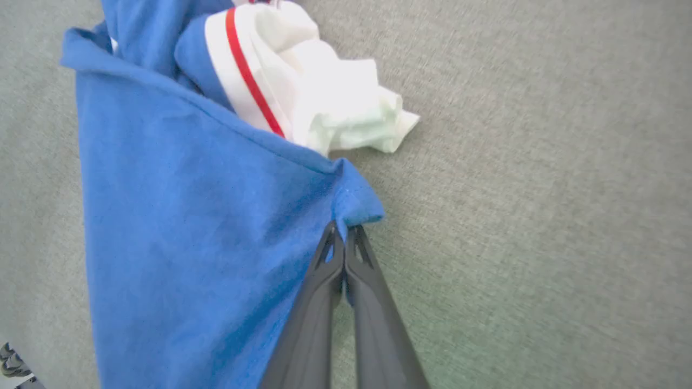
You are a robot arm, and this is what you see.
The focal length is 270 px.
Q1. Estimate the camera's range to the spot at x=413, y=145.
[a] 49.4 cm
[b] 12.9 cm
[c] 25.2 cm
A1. b

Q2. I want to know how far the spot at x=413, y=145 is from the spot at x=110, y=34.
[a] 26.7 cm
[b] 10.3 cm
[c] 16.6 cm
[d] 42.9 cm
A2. c

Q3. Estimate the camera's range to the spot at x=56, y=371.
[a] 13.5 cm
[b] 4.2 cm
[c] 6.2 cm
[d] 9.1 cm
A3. a

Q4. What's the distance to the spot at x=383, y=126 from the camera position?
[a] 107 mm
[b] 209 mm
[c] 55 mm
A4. a

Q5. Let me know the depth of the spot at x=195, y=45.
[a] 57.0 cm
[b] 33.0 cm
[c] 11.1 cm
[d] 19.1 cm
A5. c

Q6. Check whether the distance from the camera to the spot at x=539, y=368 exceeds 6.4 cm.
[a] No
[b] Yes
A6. b

